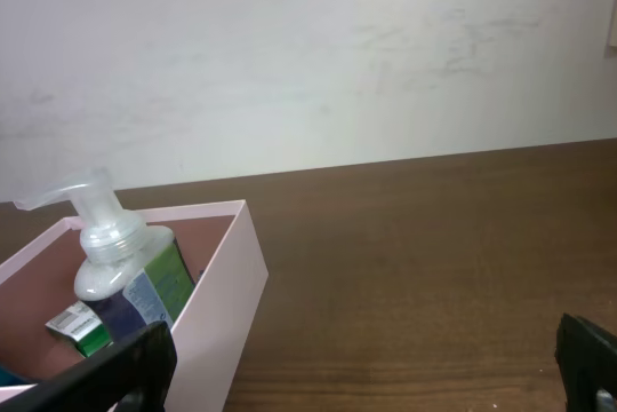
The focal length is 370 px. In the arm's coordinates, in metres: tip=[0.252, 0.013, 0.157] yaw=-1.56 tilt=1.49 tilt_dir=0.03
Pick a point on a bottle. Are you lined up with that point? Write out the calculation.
Bottle: at (133, 284)
Going straight down, the gripper lands: below the image
Offset right in the image ≈ -0.166 m
Offset up in the image ≈ 0.130 m
Image right, in the arm's axes = (cos(yaw), sin(yaw)) = (cos(-1.56), sin(-1.56)) = (0.011, -1.000)
Image up, in the arm's axes = (-sin(yaw), cos(yaw)) = (1.000, 0.011)
Move = offset right · image right + offset up · image up = -0.166 · (0.011, -1.000) + 0.130 · (1.000, 0.011) = (0.128, 0.167) m
Goal = tip + move = (0.252, 0.013) + (0.128, 0.167) = (0.380, 0.180) m
Length of the move = √(0.128² + 0.167²) = 0.210 m
Lined up (within 0.02 m)? 0.210 ≥ 0.02, so no
